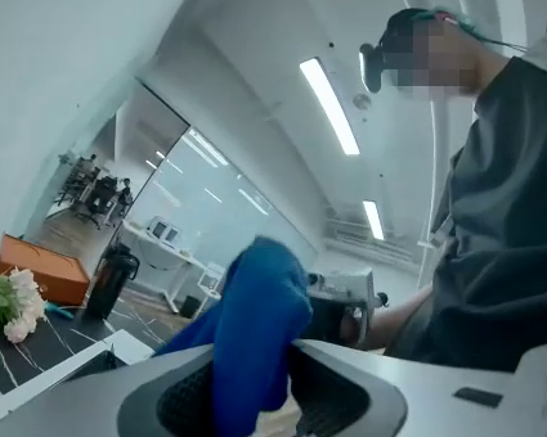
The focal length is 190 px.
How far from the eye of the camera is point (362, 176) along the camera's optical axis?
3.170 meters

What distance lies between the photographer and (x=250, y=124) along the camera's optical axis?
9.612 ft

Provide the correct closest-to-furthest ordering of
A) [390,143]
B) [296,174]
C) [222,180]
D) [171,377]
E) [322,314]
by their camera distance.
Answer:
1. [171,377]
2. [322,314]
3. [390,143]
4. [222,180]
5. [296,174]

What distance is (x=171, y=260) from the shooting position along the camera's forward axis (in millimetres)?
2395

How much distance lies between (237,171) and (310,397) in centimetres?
320.4

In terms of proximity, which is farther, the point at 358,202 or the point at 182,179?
the point at 358,202

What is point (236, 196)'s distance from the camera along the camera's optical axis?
317.6 cm

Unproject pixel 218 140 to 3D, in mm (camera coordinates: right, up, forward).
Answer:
(-787, 1152, 2720)

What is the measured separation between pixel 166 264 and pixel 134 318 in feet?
7.057

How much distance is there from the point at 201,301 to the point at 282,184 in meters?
2.451

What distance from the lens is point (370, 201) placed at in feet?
9.719

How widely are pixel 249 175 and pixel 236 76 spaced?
1.533 m

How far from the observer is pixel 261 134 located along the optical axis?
3098mm

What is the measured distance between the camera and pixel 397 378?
0.045 m

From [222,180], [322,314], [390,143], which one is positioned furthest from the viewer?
[222,180]

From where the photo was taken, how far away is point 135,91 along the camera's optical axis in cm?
202.3

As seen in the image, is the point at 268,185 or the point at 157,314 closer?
the point at 157,314

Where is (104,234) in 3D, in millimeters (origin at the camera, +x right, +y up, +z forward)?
(-2420, -167, 2235)

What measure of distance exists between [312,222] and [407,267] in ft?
7.599

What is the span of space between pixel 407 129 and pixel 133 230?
3.395 meters

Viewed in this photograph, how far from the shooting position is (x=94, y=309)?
35.9 cm

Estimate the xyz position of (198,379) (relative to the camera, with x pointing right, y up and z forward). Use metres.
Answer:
(-0.032, -0.070, 0.064)

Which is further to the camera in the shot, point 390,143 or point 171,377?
point 390,143
